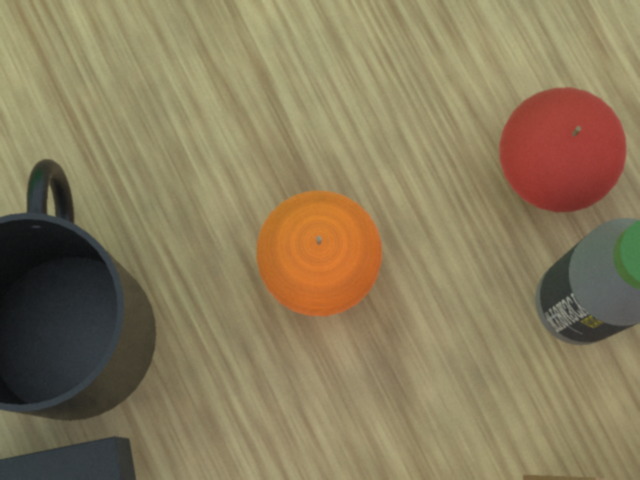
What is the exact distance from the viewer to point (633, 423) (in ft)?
2.08

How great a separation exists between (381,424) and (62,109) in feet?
0.82

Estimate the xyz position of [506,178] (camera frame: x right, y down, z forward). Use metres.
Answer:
(0.099, -0.033, 0.631)

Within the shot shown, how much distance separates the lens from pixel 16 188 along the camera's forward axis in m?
0.66

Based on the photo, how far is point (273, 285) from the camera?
0.60 meters

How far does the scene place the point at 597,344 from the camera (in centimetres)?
64.1

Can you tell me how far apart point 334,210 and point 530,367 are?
0.464 feet

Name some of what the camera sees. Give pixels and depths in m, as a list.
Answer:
- mug [66,312]: 0.641 m

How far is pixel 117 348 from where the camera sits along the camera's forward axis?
540 millimetres

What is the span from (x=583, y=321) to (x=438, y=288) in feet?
0.32

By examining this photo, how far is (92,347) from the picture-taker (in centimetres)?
63.8

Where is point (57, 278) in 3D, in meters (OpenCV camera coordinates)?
(-0.143, 0.021, 0.645)

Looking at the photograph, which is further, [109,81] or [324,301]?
[109,81]

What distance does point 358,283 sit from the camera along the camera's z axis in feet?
1.97

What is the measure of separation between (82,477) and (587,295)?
260 mm

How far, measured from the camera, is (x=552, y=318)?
616mm

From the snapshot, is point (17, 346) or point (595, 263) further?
point (17, 346)
